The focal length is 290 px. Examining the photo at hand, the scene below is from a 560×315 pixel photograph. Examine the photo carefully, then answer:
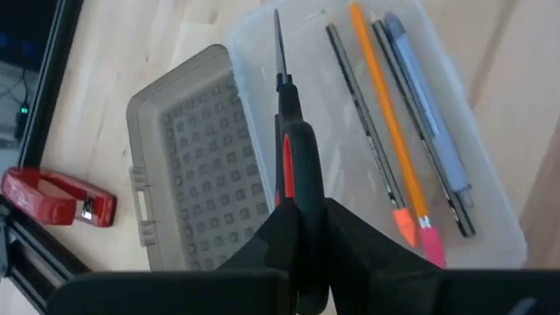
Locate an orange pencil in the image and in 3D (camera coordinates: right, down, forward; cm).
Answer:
[388,115], at (7.3, -2.8, 19.4)

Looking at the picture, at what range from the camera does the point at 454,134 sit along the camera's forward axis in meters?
0.19

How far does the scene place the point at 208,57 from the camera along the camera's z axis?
0.29m

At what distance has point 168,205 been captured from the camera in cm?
28.3

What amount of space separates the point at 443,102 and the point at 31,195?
15.96 inches

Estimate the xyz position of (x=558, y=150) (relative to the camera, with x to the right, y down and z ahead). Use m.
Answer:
(0.158, -0.004, 0.162)

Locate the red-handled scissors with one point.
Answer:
(284, 132)

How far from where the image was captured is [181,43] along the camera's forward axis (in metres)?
0.31

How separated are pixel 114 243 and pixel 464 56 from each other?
382mm

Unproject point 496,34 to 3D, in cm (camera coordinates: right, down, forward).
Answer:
(13.6, -7.7, 18.1)

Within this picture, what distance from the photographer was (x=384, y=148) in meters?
0.20

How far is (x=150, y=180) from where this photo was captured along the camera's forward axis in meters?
0.29

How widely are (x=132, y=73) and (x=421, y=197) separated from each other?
1.098 ft

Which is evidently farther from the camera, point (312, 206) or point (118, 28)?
point (118, 28)

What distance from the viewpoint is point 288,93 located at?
0.14 m

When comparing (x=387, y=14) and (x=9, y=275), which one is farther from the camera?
(x=9, y=275)

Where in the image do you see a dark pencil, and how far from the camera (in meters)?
[359,105], 0.211 meters

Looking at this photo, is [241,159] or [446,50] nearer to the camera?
[446,50]

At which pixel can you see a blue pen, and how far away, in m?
(426, 115), 0.190 m

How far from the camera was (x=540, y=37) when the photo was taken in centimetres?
17.1

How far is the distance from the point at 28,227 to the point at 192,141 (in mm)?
307
